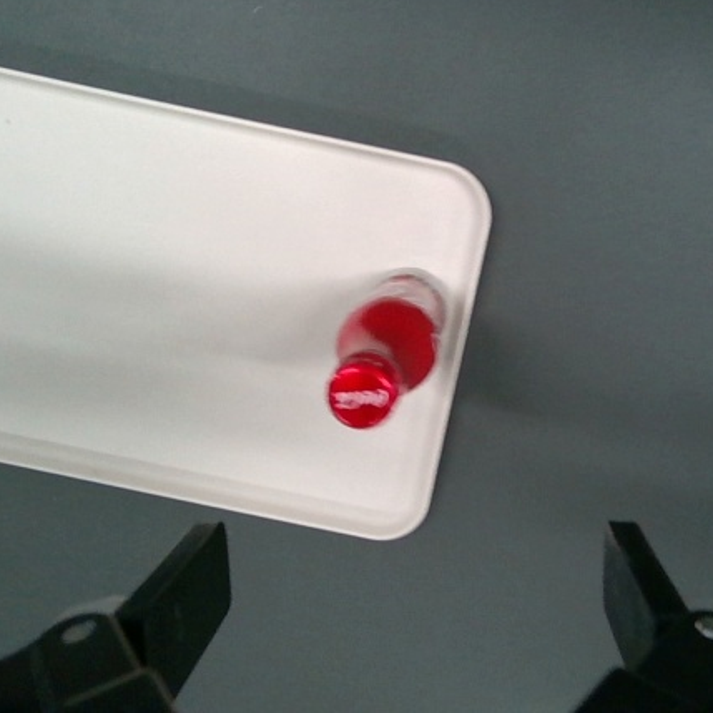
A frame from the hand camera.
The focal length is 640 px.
the tray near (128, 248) left-right offset from the fingertips: 207 mm left
the coke bottle fingertip range: 121 mm
required vertical TCP shift to the tray, wrist frame: 62 mm up
the tray depth: 427 mm
